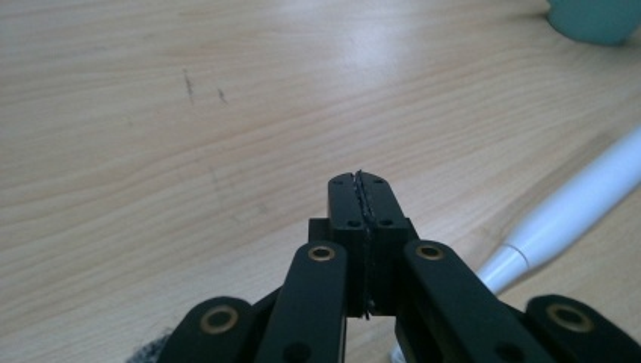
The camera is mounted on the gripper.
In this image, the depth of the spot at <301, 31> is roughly 289 mm.
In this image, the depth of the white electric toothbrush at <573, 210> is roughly 175 mm.
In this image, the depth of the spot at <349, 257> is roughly 78 mm.
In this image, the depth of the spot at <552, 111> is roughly 245 mm.
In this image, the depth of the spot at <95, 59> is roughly 256 mm.
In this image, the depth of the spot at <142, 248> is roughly 172 mm.
